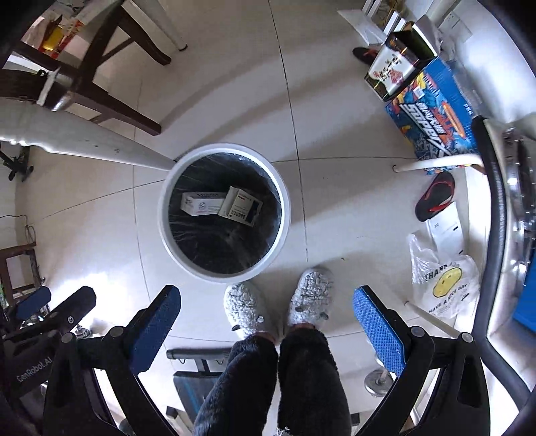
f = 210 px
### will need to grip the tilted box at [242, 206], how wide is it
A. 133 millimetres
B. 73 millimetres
B. 73 millimetres

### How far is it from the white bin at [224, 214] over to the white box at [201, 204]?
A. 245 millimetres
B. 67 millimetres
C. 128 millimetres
B. 67 millimetres

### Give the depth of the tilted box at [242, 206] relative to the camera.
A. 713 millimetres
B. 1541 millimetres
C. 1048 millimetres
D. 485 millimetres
D. 485 millimetres

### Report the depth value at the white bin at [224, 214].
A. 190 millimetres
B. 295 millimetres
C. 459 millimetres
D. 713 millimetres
C. 459 millimetres

